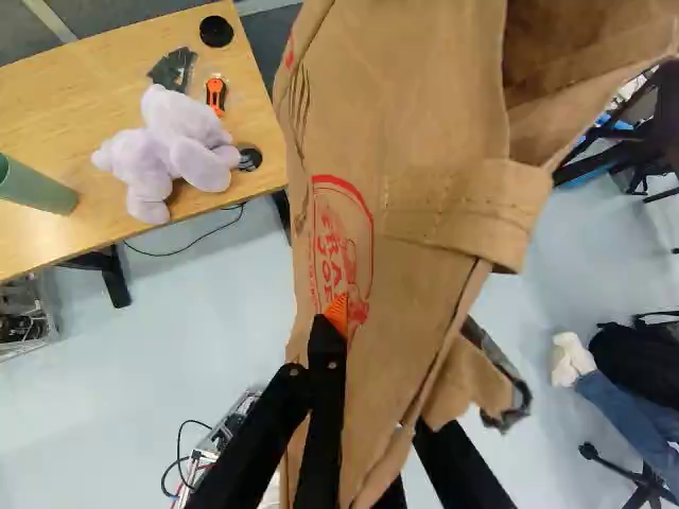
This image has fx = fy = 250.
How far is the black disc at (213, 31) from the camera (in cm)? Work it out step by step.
Actual size ≈ 8.7 cm
Edge pixels: (199, 31), (232, 31)
Apparent size = 232 - 199 = 33 px
Distance = focal length · actual size / apparent size = 250 · 8.7 / 33 = 65.9 cm
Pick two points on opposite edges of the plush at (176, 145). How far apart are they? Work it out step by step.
Actual size ≈ 24.0 cm
Edge pixels: (125, 182), (216, 117)
Apparent size = √((216 - 125)² + (182 - 117)²) = 112 px
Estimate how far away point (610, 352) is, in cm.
129.1
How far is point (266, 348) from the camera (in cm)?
127.0
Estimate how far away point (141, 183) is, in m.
0.532
